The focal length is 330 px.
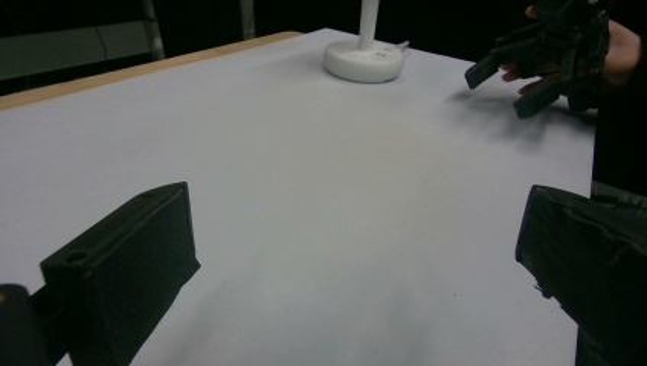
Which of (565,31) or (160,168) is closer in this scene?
(160,168)

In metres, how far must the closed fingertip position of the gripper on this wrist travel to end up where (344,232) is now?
0.12

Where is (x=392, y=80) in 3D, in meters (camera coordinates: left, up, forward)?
(-0.100, 0.149, 0.476)

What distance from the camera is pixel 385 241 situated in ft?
0.73

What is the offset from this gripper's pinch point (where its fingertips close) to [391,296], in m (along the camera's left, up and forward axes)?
(-0.029, -0.057, 0.075)

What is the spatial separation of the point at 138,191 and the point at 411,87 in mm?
360

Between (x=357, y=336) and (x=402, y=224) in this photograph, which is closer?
(x=357, y=336)

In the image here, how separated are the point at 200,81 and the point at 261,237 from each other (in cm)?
29.6

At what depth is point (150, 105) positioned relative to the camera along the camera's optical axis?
1.200 feet

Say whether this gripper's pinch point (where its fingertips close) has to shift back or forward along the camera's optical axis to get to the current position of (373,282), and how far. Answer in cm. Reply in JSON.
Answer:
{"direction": "forward", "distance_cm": 8.2}

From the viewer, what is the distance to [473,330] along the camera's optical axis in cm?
17.4

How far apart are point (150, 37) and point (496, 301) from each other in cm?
200.1

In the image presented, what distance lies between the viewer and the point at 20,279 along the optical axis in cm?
18.3

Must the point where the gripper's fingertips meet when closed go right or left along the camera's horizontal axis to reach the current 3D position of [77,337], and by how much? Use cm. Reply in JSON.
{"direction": "left", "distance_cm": 5.5}

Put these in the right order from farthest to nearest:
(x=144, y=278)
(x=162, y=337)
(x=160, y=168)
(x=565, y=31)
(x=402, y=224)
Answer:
(x=565, y=31) > (x=160, y=168) > (x=402, y=224) > (x=162, y=337) > (x=144, y=278)

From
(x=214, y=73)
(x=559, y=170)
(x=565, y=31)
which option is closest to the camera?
(x=559, y=170)

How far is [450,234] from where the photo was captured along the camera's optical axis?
23.2 centimetres

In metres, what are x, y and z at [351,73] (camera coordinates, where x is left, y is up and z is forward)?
(-0.038, 0.150, 0.453)

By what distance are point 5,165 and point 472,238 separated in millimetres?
365

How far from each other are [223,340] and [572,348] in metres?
0.18

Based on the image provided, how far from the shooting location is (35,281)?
182mm

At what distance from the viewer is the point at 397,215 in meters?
0.24

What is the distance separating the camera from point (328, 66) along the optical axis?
0.47m

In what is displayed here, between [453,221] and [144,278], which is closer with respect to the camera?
[144,278]

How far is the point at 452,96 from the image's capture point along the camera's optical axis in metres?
0.44

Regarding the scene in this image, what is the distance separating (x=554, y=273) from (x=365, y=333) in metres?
0.11

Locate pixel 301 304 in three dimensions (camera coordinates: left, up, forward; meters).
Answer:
(0.012, -0.066, 0.181)
